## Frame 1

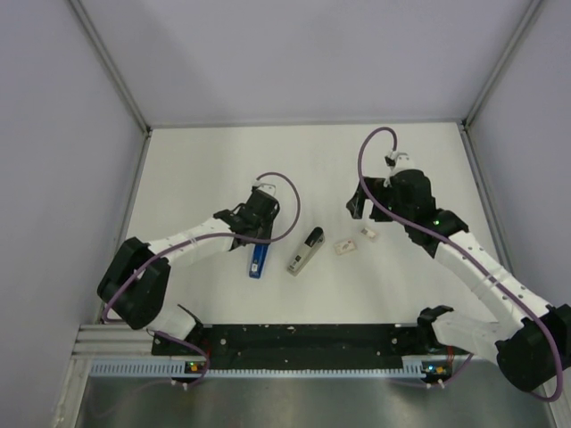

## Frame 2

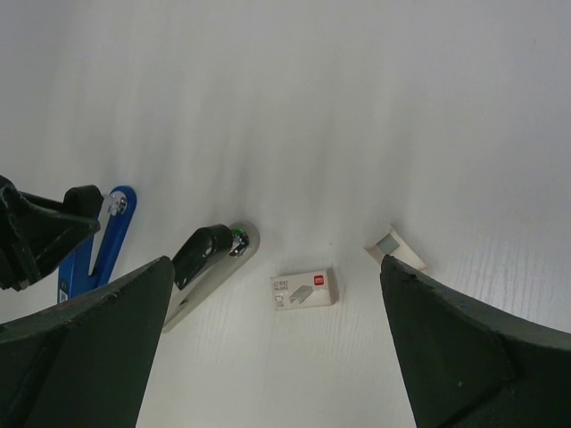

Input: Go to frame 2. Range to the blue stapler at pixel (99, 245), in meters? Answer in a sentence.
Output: The range from the camera to the blue stapler at pixel (99, 245) is 0.385 m.
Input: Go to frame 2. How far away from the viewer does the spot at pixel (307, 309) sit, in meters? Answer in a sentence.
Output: The z-distance from the camera to the spot at pixel (307, 309) is 0.320 m.
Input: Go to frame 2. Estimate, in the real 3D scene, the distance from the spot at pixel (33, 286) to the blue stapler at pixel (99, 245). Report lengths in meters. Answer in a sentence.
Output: The spot at pixel (33, 286) and the blue stapler at pixel (99, 245) are 0.146 m apart.
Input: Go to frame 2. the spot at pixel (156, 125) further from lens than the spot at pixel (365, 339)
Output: yes
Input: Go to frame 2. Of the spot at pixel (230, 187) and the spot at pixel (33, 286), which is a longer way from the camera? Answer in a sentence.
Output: Checking the spot at pixel (230, 187) against the spot at pixel (33, 286), the farther from the camera turns out to be the spot at pixel (33, 286).
